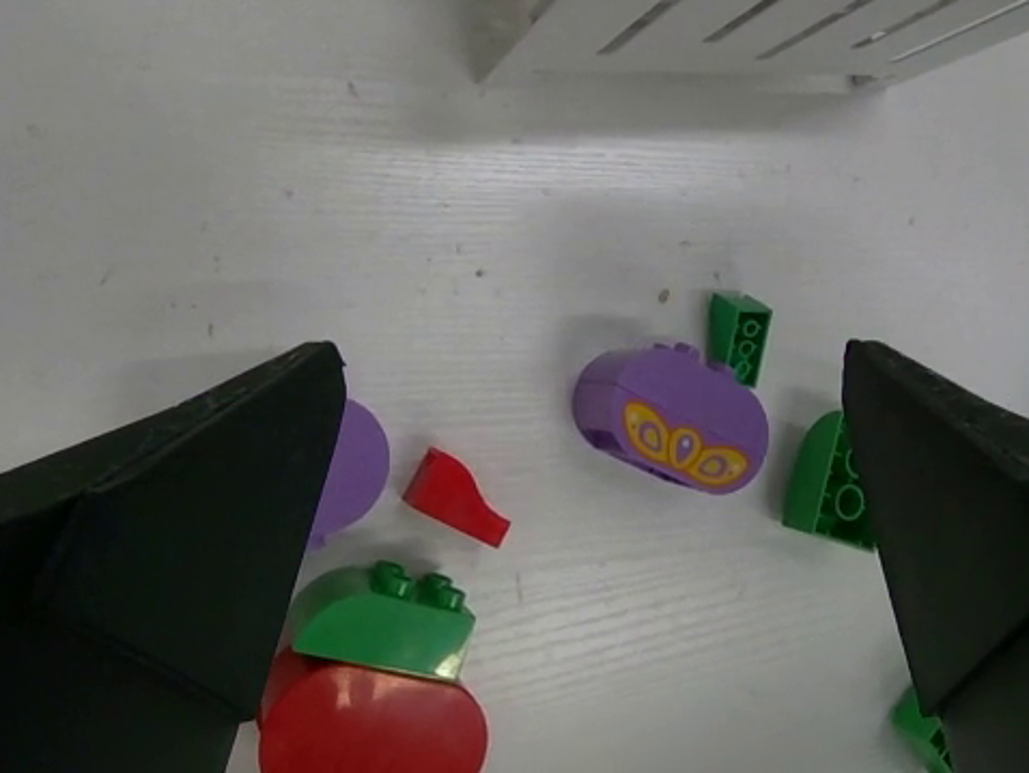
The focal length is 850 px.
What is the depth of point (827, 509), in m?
0.317
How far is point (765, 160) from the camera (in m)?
0.341
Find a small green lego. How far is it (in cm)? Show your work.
Position in the image: (377, 616)
Opposite edges: (372, 665), (392, 562)
Apparent span = √((392 − 372)² + (665 − 562)²) = 105 px
Real span ≈ 2.9 cm
Depth = focal length × real span ÷ apparent span = 850 × 2.9 ÷ 105 = 23.5 cm
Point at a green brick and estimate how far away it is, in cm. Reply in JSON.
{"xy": [825, 502], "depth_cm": 31.7}
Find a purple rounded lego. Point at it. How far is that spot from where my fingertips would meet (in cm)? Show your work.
Where the fingertips would meet: at (586, 360), depth ≈ 14.9 cm
Purple rounded lego: at (668, 412), depth ≈ 27.8 cm
Forward = object depth − fingertip depth = 27.8 − 14.9 = 12.9 cm
Right of the fingertips ≈ 2.2 cm
Down from the fingertips ≈ 3.1 cm
Total distance = √(forward² + right² + down²) = √(12.9² + 2.2² + 3.1²) = 13.4 cm
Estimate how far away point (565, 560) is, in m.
0.291
